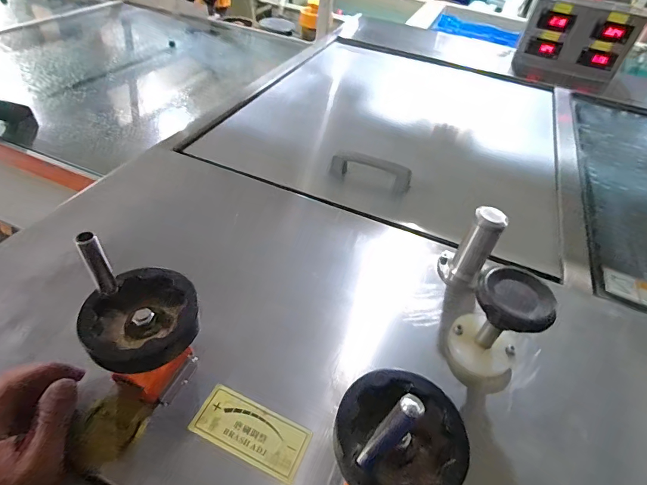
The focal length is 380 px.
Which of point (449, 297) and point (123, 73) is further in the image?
point (123, 73)

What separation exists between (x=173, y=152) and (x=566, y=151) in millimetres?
813

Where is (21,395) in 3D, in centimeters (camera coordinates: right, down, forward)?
(-24.1, 12.2, 30.1)

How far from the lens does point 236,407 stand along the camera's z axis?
37.6 centimetres

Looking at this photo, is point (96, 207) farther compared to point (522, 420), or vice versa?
point (96, 207)

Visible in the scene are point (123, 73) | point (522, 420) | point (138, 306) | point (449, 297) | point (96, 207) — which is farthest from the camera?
point (123, 73)

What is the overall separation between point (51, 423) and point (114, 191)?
16.90 inches

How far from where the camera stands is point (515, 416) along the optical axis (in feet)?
1.295

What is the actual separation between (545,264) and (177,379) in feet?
1.734

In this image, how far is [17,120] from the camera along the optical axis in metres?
0.790

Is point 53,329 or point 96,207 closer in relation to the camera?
point 53,329

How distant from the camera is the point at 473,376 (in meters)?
0.414

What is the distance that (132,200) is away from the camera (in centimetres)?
66.2

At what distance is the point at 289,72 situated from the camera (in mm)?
995

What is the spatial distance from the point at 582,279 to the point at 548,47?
94.4 centimetres

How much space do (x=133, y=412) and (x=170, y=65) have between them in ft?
3.951

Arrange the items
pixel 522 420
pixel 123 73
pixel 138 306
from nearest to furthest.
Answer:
pixel 138 306 → pixel 522 420 → pixel 123 73

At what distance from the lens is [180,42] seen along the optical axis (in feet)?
4.164

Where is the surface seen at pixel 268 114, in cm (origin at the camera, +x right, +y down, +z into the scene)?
(-12.7, -29.4, 86.5)

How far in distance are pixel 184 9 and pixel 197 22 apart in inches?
2.71

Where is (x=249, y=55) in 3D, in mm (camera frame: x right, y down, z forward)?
(-270, -683, 1377)

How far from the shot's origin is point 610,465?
1.224ft

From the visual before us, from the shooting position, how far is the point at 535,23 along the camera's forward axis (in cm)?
114.3
